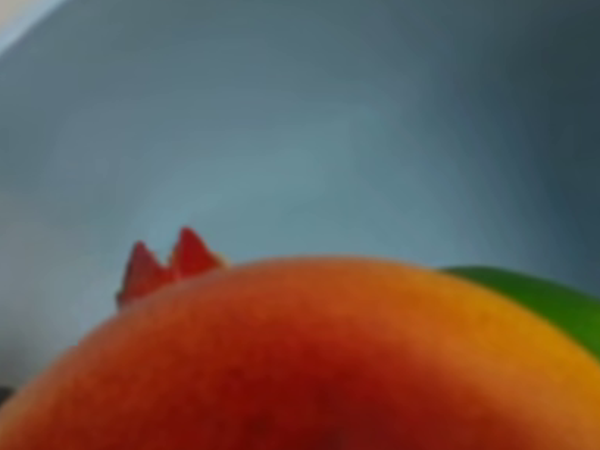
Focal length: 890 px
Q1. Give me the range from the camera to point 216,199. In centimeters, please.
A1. Roughly 19.0 centimeters.

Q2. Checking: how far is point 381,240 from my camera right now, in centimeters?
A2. 18.9 centimeters from the camera.

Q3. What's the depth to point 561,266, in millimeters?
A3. It's about 188 millimeters away.

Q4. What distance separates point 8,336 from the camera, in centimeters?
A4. Close to 16.5 centimeters.

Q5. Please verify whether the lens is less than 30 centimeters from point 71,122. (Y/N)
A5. Y

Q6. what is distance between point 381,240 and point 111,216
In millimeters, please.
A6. I'd say 57 millimeters.

